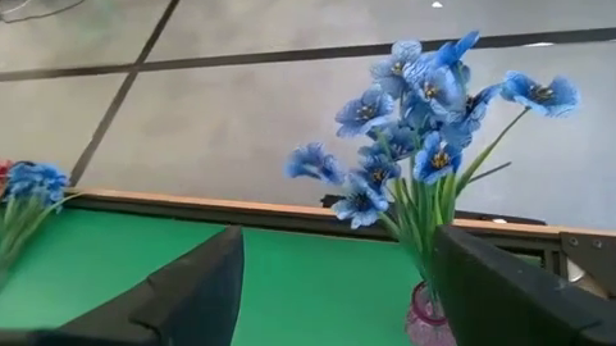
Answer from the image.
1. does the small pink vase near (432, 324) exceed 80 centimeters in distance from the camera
No
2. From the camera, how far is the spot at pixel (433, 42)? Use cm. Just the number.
181
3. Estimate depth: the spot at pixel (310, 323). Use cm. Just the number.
46
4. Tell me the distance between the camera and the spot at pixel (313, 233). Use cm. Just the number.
52
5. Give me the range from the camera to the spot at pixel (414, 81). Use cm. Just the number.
20
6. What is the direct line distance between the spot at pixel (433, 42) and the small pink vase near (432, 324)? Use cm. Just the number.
165
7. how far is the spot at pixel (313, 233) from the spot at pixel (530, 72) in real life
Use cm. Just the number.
143
